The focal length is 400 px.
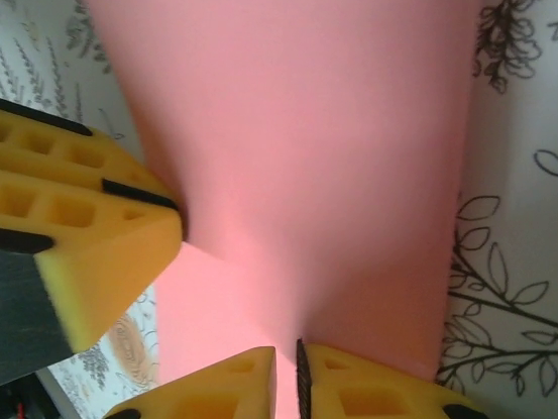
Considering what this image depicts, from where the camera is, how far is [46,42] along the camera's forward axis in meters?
0.161

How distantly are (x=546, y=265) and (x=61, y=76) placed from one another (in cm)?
17.4

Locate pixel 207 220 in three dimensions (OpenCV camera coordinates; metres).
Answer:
(-0.020, 0.003, 0.109)

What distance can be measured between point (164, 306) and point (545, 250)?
0.119 metres

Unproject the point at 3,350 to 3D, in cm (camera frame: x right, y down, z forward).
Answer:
(-6.4, 3.3, 9.2)

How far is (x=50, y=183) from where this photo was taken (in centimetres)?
9.6

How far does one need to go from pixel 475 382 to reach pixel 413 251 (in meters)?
0.024

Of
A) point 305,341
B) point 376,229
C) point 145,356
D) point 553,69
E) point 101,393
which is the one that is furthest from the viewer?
point 101,393

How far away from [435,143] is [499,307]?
0.090 ft

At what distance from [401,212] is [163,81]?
0.248 ft

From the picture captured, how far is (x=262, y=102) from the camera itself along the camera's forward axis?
0.085 m

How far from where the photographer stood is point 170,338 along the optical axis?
143mm

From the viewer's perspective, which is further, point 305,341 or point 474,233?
point 305,341

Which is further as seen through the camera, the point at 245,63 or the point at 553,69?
the point at 245,63

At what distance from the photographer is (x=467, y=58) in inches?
2.18

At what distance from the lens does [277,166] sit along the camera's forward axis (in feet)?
0.281

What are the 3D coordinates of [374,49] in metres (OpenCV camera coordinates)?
(0.016, -0.026, 0.064)

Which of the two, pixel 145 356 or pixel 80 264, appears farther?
pixel 145 356

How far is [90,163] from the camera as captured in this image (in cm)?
11.7

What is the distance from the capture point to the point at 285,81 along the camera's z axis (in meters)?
0.079

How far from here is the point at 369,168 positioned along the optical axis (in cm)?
7.0

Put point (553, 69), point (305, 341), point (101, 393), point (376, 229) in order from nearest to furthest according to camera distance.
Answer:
point (553, 69) → point (376, 229) → point (305, 341) → point (101, 393)
